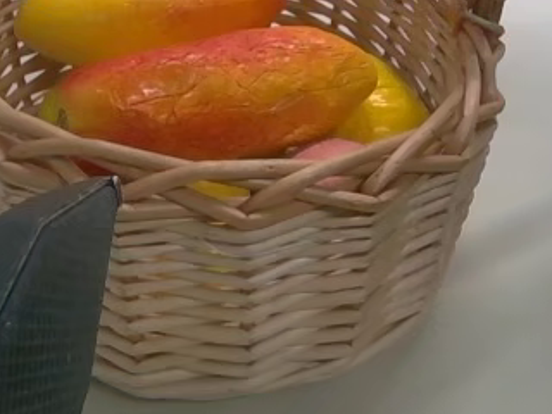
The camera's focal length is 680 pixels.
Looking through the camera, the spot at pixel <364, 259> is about 192 mm away.
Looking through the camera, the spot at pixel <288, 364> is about 213 mm away.
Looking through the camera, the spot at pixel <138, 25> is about 254 mm away.
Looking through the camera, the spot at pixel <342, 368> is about 224 mm away.
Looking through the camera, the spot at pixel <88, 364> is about 86 mm away.
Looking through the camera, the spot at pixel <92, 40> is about 252 mm away.
